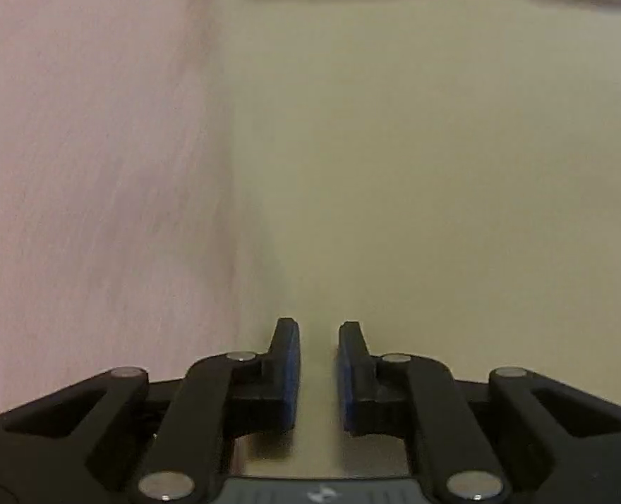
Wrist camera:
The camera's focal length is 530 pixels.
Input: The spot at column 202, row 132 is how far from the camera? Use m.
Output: 0.208
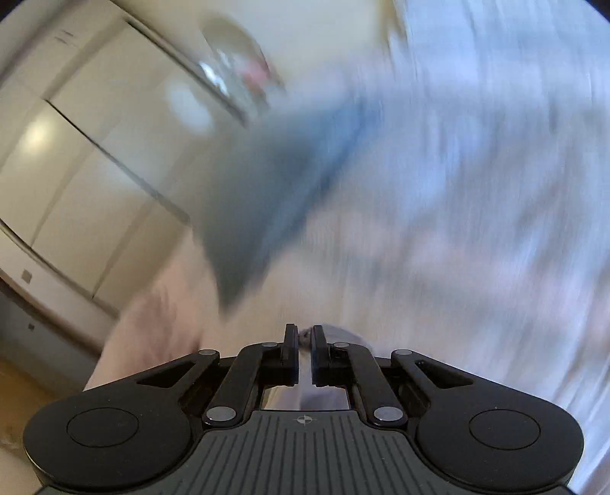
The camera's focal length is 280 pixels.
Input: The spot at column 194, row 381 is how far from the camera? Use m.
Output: 0.069
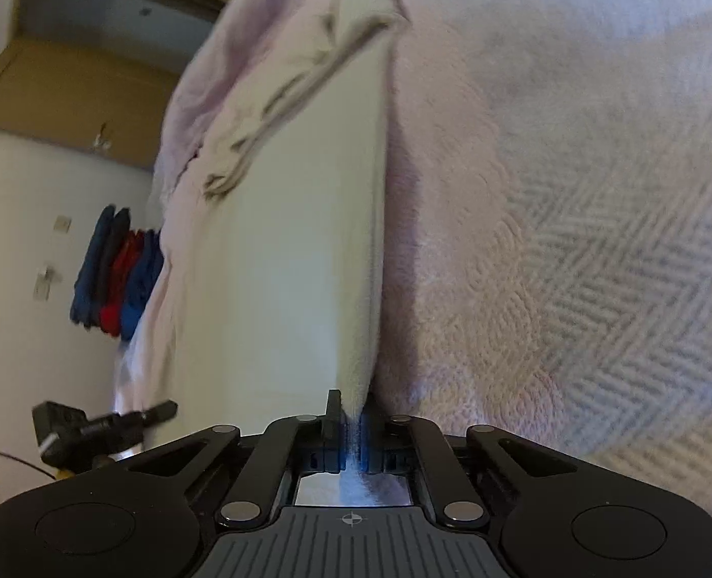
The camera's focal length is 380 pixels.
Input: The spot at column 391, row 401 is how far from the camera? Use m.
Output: 0.191
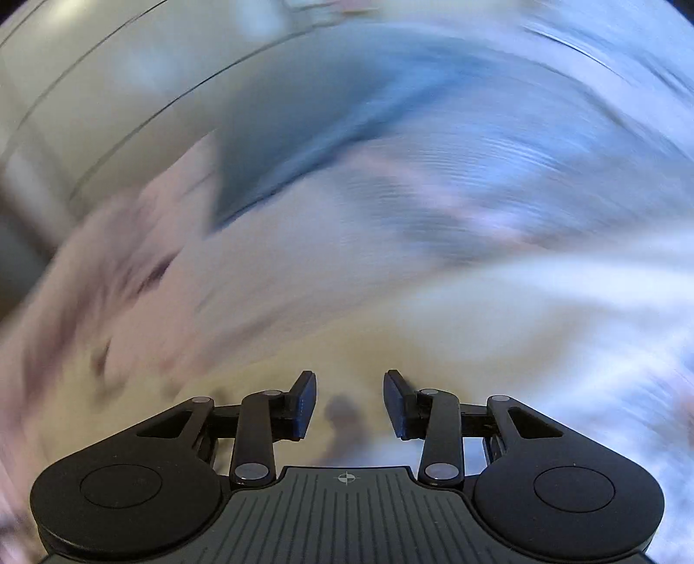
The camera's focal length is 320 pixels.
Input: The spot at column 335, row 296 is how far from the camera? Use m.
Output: 0.230
